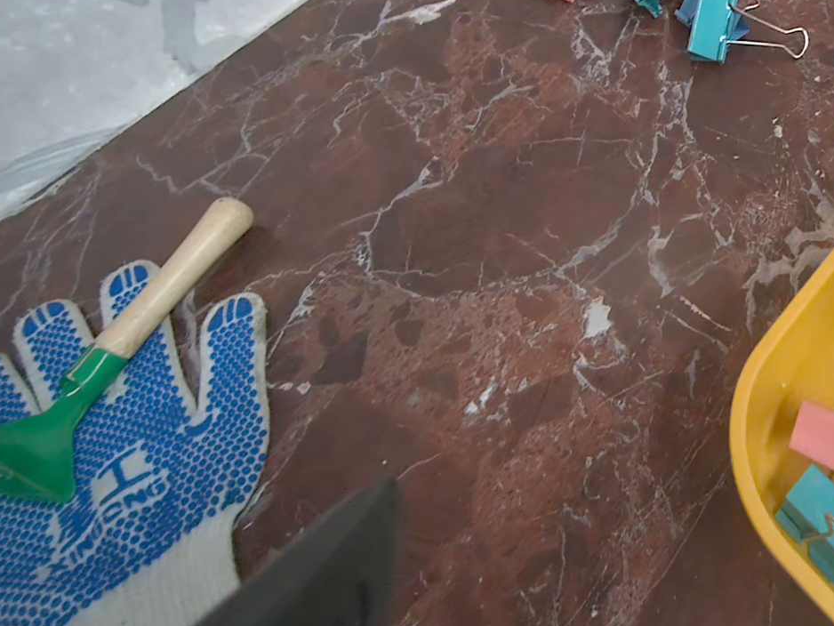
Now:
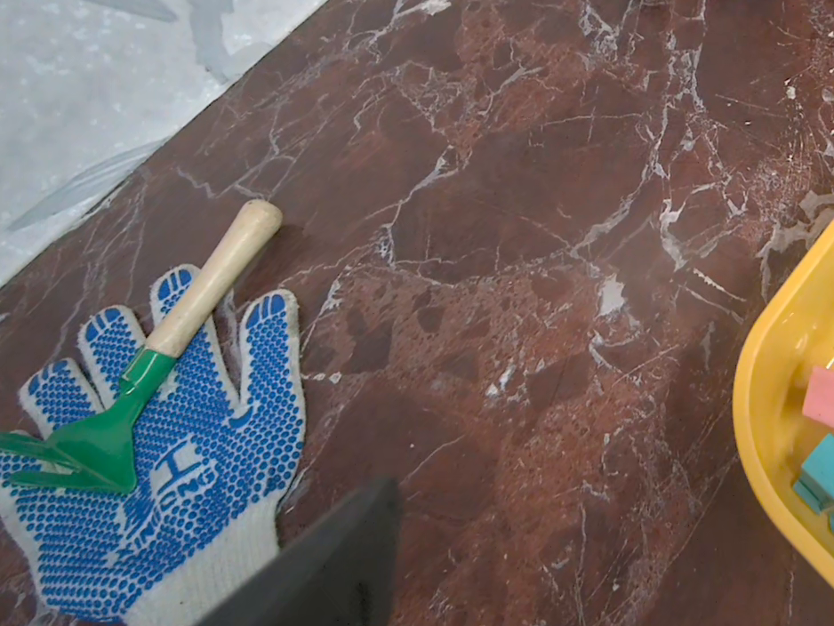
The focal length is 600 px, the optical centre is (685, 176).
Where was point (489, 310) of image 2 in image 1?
[471, 326]
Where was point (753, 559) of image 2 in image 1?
[733, 588]
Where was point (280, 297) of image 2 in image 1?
[247, 301]
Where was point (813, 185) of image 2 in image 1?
[797, 222]
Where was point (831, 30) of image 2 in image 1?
[817, 75]
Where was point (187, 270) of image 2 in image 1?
[143, 267]
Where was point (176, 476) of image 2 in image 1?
[122, 485]
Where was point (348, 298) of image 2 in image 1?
[320, 305]
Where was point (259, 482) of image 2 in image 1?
[216, 495]
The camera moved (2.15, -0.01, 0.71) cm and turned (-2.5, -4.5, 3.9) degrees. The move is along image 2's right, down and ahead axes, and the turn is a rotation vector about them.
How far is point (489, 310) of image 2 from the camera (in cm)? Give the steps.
In image 1: (471, 326)
Lens distortion: small, but non-square pixels can throw off triangulation
Depth by eye ≈ 31.7 cm
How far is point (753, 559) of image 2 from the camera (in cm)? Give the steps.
In image 1: (733, 588)
Lens distortion: small, but non-square pixels can throw off triangulation
Depth by eye ≈ 23.8 cm
